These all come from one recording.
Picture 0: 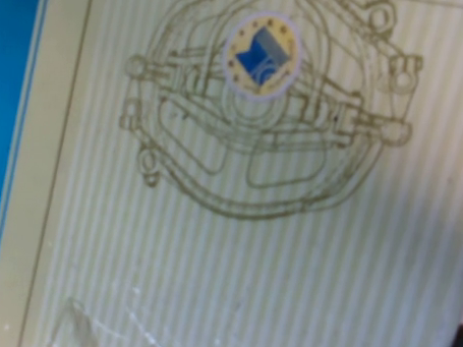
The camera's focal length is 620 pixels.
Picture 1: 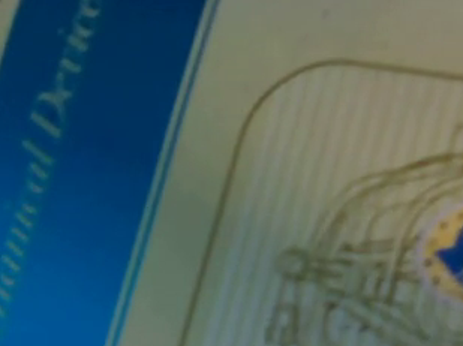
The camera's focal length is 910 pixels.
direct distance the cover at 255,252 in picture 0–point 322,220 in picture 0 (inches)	0.6
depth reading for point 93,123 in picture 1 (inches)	7.3
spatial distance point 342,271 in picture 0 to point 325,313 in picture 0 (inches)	0.4
